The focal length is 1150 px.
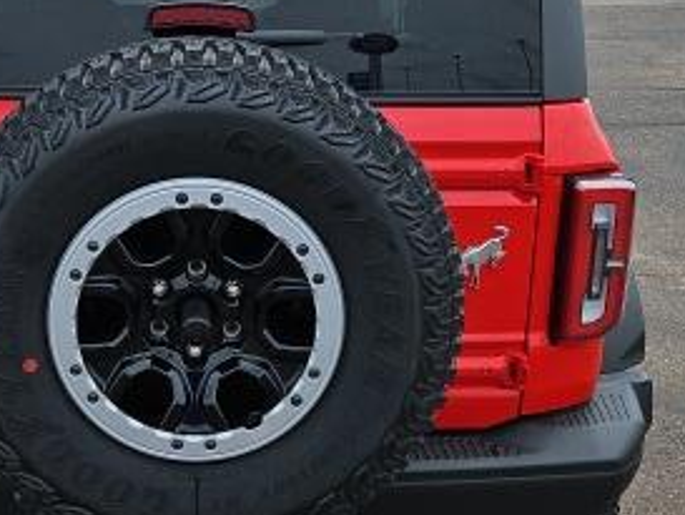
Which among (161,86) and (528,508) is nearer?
(161,86)

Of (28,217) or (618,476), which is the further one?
(618,476)

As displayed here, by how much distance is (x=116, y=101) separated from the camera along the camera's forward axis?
74.1 inches

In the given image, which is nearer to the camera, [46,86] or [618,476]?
[46,86]

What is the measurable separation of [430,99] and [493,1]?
0.26 m

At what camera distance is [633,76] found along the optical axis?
11.8 metres

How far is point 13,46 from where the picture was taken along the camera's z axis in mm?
2267

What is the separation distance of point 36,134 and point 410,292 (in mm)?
691

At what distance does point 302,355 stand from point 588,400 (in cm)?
80

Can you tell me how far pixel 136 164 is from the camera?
1.89 metres

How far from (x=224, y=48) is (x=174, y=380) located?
595 millimetres

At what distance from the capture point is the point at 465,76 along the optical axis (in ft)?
7.93

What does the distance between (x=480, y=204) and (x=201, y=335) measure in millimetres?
665

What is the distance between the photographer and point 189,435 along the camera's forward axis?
79.7 inches

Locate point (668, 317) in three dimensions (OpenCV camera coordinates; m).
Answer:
(1.45, 0.27, 5.39)

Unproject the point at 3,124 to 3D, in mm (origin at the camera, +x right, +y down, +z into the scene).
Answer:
(-583, -229, 1927)

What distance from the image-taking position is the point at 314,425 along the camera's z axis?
80.4 inches

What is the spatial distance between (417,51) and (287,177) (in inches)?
24.1

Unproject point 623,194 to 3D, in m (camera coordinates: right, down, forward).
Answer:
(0.56, -0.13, 2.42)

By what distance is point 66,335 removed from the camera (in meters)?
1.93

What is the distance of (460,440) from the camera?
2.46m
